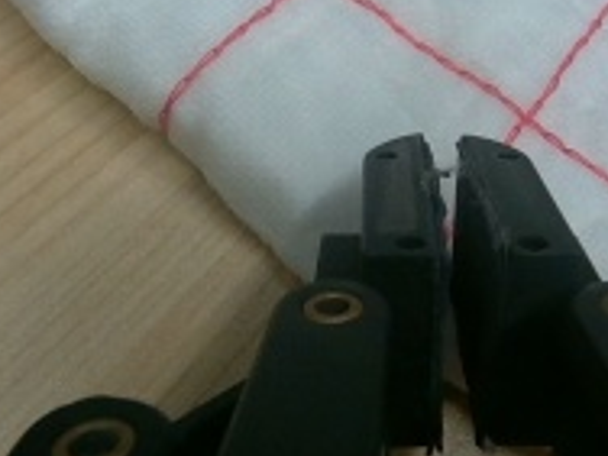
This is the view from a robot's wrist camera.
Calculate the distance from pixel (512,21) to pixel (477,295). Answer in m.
around 0.075 metres
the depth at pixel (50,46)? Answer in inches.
around 5.0 inches
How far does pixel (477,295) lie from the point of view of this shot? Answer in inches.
around 3.2 inches
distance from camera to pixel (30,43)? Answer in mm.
around 128 millimetres
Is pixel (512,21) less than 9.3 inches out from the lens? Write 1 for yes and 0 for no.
1
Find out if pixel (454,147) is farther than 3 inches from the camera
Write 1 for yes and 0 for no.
1
